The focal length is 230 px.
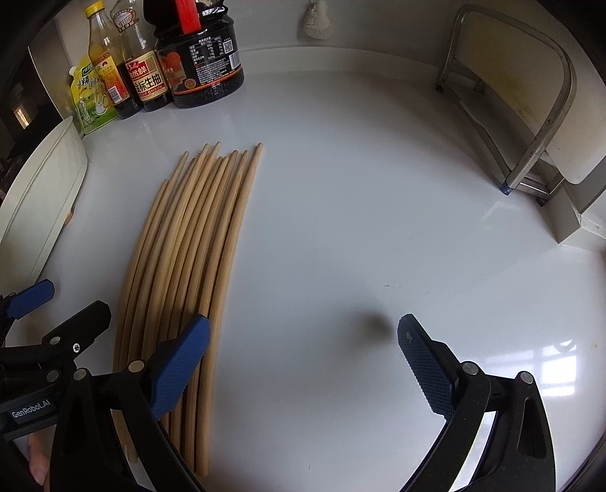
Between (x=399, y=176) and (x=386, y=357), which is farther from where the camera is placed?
(x=399, y=176)

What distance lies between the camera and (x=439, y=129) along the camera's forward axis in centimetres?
19.2

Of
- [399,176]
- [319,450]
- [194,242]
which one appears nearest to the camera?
[319,450]

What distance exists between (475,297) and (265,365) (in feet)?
0.44

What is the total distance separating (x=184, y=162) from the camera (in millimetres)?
172

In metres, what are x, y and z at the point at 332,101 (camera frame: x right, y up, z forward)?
(0.031, 0.168, 0.209)

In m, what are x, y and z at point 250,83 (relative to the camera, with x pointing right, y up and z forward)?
(-0.073, 0.234, 0.242)

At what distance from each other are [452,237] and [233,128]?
213 mm

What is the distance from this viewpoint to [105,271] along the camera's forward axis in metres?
0.14

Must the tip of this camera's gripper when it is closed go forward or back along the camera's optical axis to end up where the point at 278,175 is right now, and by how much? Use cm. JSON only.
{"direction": "forward", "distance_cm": 3.4}

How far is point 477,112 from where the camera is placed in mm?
181

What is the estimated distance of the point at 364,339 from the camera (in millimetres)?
115

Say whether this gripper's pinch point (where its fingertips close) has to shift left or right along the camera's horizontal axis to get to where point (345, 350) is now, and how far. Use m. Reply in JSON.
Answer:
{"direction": "right", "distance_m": 0.021}

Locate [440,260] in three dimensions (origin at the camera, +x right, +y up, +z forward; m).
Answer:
(0.087, -0.002, 0.132)

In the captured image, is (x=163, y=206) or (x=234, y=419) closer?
(x=234, y=419)

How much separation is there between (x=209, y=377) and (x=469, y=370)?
12.1 centimetres

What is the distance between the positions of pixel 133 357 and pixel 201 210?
0.11 m

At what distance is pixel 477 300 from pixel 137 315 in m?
0.22

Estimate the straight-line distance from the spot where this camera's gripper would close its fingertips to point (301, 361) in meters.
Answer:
0.02

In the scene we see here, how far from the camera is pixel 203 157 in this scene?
6.51 inches

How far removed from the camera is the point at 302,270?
0.434ft

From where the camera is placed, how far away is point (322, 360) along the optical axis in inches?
4.40

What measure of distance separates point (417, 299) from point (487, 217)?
104 millimetres

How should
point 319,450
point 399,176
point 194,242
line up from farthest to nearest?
point 399,176 → point 194,242 → point 319,450

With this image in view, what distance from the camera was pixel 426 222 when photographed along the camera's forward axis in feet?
0.47

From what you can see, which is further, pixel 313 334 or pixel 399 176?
pixel 399 176

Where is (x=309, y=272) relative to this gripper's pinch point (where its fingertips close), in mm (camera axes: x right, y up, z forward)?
(2, 28, 3)
